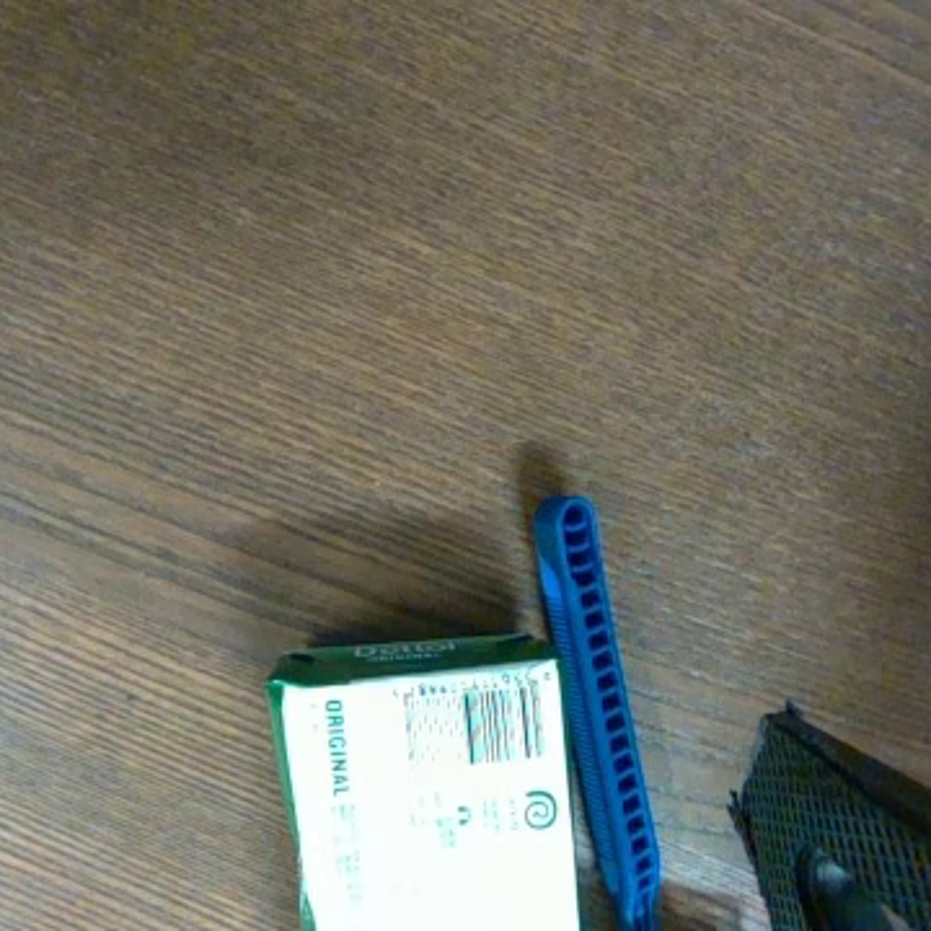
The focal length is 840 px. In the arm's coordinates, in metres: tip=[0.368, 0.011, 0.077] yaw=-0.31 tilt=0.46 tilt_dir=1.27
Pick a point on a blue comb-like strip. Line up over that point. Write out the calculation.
Blue comb-like strip: pixel (565, 518)
Going straight down, the gripper lands at: (342, 630)
Gap right in the picture ≈ 0.046 m
Gap up in the picture ≈ 0.024 m
Picture right, in the arm's axes = (cos(yaw), sin(yaw)) = (cos(-0.31), sin(-0.31)) = (0.952, -0.305)
Picture up, in the arm's axes = (-sin(yaw), cos(yaw)) = (0.305, 0.952)
Move = gap right × picture right + gap up × picture up = 0.046 × (0.952, -0.305) + 0.024 × (0.305, 0.952) = (0.051, 0.009) m
Goal = tip + move = (0.368, 0.011) + (0.051, 0.009) = (0.419, 0.020) m
Length of the move = √(0.051² + 0.009²) = 0.052 m
Lined up already (within 0.02 m)? 0.052 ≥ 0.02, so no
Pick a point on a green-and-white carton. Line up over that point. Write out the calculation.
Green-and-white carton: pixel (422, 751)
Going straight down, the gripper lands at: (342, 630)
Gap right in the picture ≈ 0.015 m
Gap up in the picture ≈ -0.017 m
Picture right, in the arm's axes = (cos(yaw), sin(yaw)) = (cos(-0.31), sin(-0.31)) = (0.952, -0.305)
Picture up, in the arm's axes = (-sin(yaw), cos(yaw)) = (0.305, 0.952)
Move = gap right × picture right + gap up × picture up = 0.015 × (0.952, -0.305) + (-0.017) × (0.305, 0.952) = (0.009, -0.021) m
Goal = tip + move = (0.368, 0.011) + (0.009, -0.021) = (0.377, -0.010) m
Length of the move = √(0.009² + (-0.021)²) = 0.023 m
Lined up already (within 0.02 m)? 0.023 ≥ 0.02, so no
